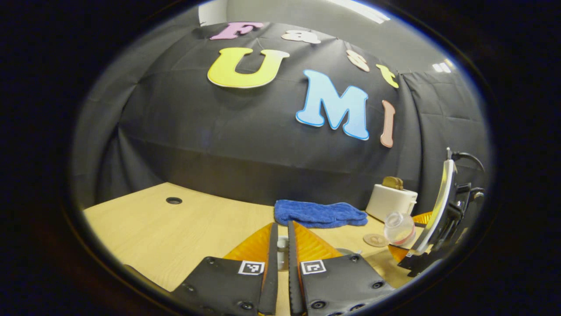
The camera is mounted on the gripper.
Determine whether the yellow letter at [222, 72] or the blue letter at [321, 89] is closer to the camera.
The yellow letter
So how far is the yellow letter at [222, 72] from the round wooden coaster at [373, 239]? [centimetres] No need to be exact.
Approx. 88 centimeters
